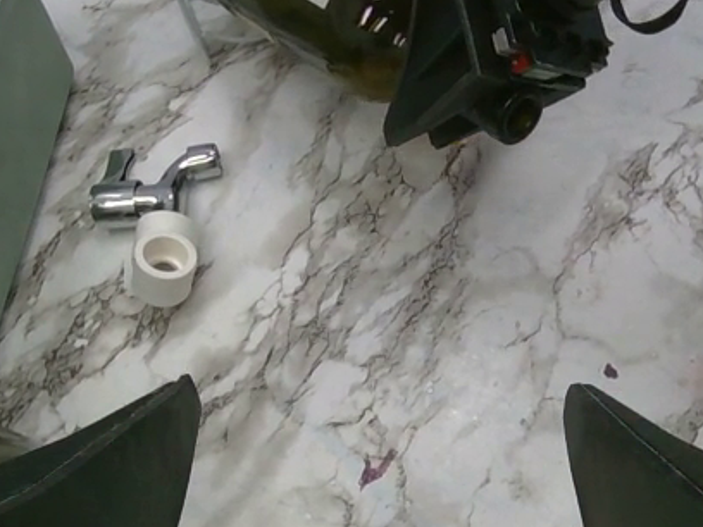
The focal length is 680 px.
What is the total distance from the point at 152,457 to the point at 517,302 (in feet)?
1.033

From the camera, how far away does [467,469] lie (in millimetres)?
364

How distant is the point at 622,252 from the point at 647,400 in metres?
0.097

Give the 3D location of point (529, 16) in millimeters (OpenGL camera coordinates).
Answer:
(73, 100, -276)

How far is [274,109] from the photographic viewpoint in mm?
497

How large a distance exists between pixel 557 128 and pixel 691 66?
4.56 inches

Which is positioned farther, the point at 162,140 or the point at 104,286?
the point at 162,140

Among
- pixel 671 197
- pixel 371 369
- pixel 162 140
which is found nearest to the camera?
pixel 371 369

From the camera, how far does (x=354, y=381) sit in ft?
1.298

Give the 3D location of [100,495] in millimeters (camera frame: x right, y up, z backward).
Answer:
(-38, -36, -104)

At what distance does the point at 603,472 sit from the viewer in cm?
11.5

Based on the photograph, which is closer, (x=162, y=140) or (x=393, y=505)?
(x=393, y=505)

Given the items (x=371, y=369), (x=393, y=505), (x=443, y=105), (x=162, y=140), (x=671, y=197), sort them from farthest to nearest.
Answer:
(x=162, y=140), (x=671, y=197), (x=371, y=369), (x=393, y=505), (x=443, y=105)

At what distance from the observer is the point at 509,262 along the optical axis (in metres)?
0.420

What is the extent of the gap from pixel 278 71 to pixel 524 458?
327mm

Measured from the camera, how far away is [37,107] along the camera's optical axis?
0.466m

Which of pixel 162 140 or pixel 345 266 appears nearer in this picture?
pixel 345 266

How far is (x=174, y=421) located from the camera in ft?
0.448

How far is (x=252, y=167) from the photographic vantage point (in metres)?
0.476

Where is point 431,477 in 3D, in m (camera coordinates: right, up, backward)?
(0.044, -0.119, -0.364)

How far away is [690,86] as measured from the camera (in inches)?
18.50

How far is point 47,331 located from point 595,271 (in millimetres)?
343

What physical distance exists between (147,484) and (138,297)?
29.7 cm
